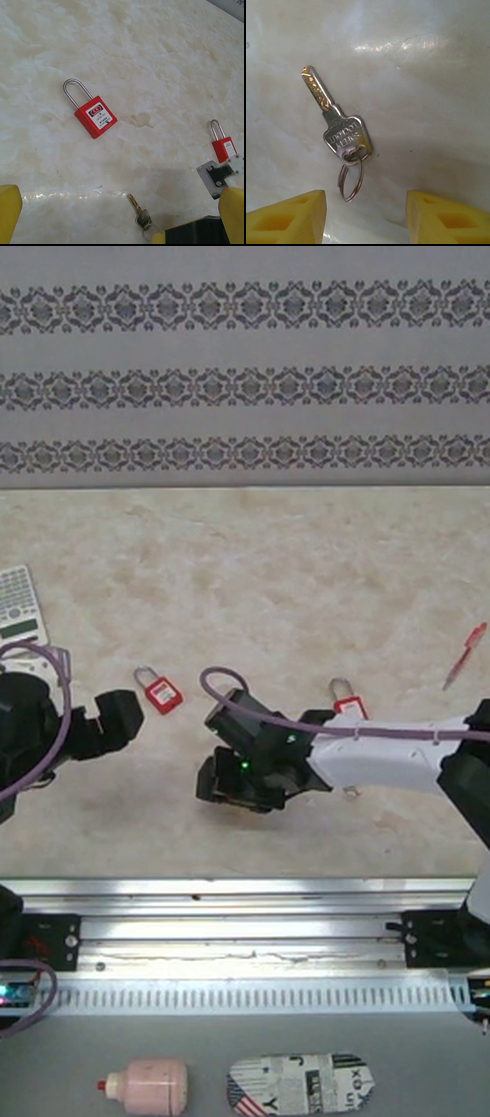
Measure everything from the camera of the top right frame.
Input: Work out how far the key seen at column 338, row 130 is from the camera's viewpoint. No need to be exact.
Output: 10 centimeters
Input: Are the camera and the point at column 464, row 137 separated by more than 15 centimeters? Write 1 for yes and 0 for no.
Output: 0
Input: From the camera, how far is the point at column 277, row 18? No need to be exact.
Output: 10 centimeters
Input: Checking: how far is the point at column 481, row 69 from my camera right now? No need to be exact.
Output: 7 centimeters
